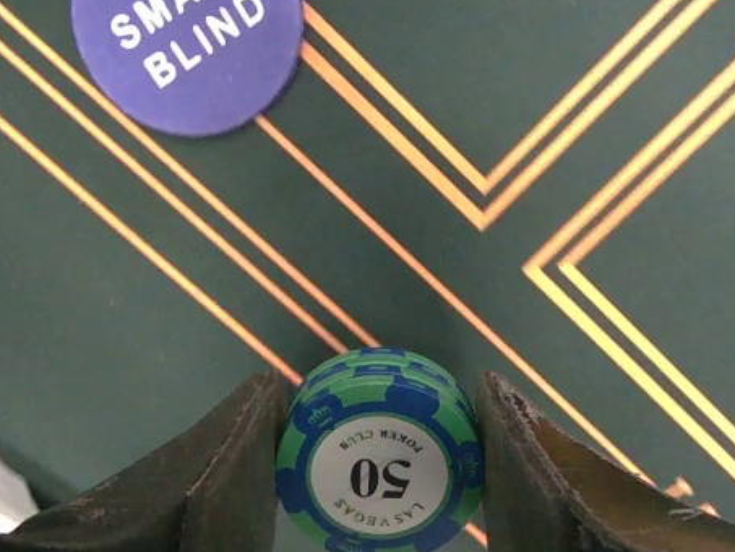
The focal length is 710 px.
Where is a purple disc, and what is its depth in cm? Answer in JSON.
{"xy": [185, 4], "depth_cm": 14.2}
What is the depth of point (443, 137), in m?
0.153
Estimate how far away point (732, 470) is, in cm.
17.4
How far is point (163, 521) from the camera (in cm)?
6.8
